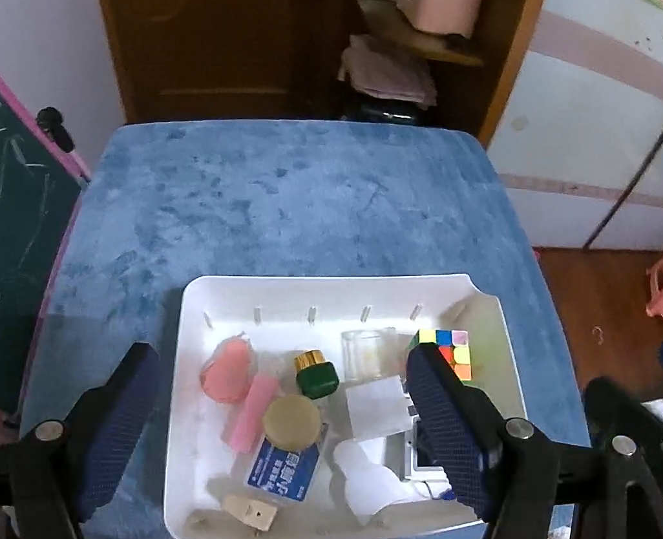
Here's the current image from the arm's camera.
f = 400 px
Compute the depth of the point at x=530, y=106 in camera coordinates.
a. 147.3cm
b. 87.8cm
b
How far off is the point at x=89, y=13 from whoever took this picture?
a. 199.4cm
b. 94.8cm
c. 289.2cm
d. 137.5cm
b
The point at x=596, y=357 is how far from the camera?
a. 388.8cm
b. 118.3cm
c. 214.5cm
b
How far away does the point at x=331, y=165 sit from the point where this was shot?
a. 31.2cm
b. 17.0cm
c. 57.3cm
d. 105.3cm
c
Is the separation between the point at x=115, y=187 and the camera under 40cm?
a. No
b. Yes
a
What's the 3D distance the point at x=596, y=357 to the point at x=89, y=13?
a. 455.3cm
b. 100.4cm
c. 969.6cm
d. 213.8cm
d
